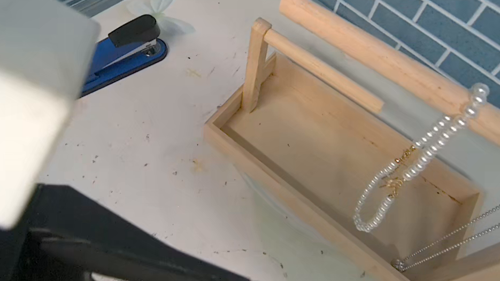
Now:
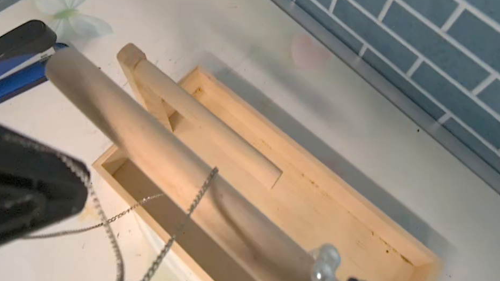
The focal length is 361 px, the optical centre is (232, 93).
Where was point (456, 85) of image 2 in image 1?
[478, 69]
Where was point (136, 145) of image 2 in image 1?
[356, 39]
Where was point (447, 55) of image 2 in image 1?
[471, 44]
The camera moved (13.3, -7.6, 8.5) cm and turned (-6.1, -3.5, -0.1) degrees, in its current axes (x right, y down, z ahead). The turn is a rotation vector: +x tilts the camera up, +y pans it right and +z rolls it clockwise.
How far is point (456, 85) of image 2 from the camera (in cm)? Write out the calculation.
In image 1: (478, 69)
Lens distortion: small
Corrected for the turn = (478, 69) rotated by (6.1, 3.5, 0.1) degrees = (515, 28)
Parallax in x = 515 - 456 = 59 px
Pixels from centre = 515 - 232 = 283 px
Depth = (focal length * move right - pixels from centre * move ahead) / parallax = (361 * 13.3 - 283 * 8.5) / 59 = (4801.3 - 2405.5) / 59 = 2395.8 / 59 = 40.6 cm
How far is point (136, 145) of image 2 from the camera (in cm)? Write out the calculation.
In image 1: (356, 39)
Lens distortion: small
Corrected for the turn = (356, 39) rotated by (6.1, 3.5, 0.1) degrees = (384, -3)
Parallax in x = 384 - 136 = 248 px
Pixels from centre = 384 - 232 = 152 px
Depth = (focal length * move right - pixels from centre * move ahead) / parallax = (361 * 13.3 - 152 * 8.5) / 248 = (4801.3 - 1292) / 248 = 3509.3 / 248 = 14.2 cm
